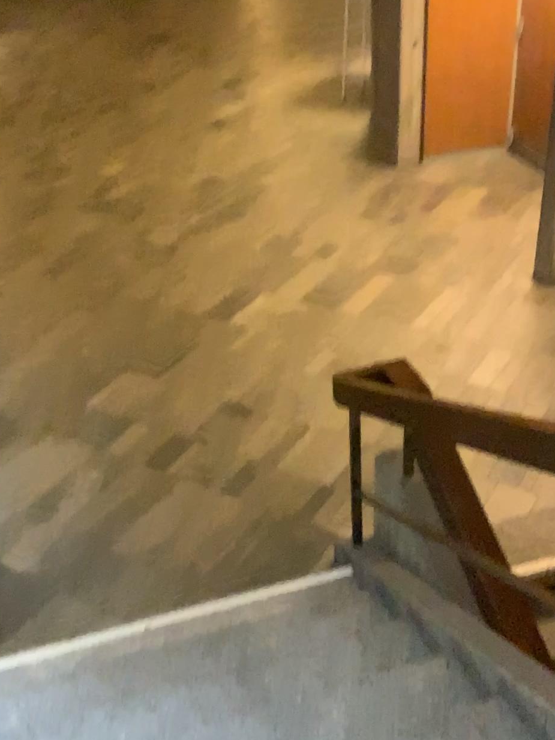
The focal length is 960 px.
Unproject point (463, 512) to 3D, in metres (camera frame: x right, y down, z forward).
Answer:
(0.63, 0.48, 3.22)

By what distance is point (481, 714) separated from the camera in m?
2.70

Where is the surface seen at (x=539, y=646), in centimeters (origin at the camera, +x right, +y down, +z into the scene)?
(91, 96, 329)

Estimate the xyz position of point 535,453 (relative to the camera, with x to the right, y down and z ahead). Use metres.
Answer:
(0.64, 0.21, 2.37)

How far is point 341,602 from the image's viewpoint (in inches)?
149

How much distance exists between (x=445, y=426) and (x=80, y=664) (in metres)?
1.78

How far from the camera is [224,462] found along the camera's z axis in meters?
4.96

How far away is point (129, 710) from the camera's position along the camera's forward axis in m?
3.12

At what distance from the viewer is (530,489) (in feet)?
15.6

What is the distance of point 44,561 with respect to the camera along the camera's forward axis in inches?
173

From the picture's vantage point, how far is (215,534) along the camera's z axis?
448cm

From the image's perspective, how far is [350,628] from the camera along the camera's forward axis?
3.48 meters

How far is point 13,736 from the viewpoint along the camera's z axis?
304cm
